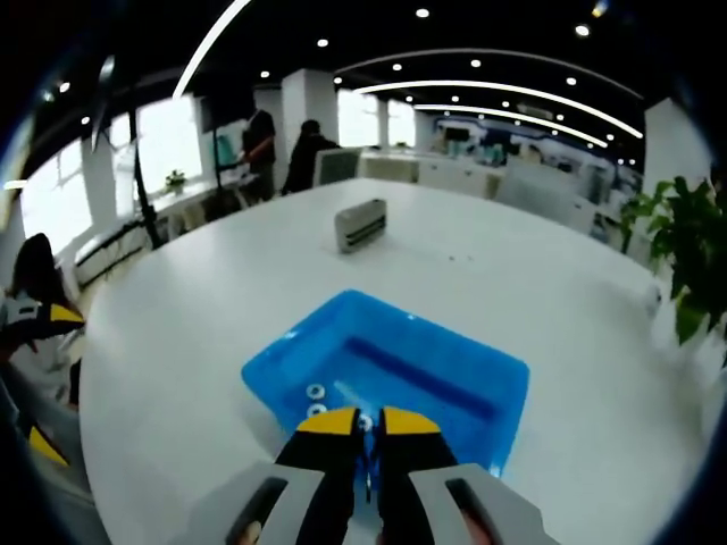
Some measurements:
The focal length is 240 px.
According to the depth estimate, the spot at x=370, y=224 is 40.8 centimeters from the camera.
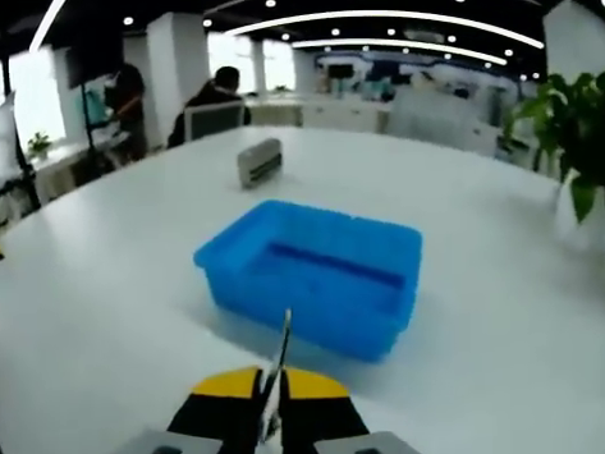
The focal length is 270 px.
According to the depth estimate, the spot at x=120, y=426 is 11.6 centimeters from the camera.
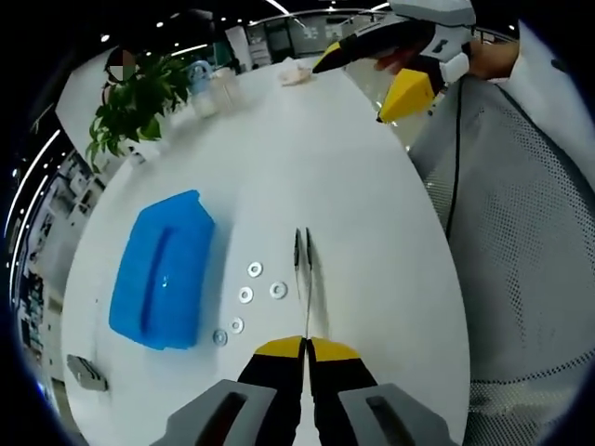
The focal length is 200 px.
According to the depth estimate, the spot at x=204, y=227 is 20.4 centimeters from the camera.
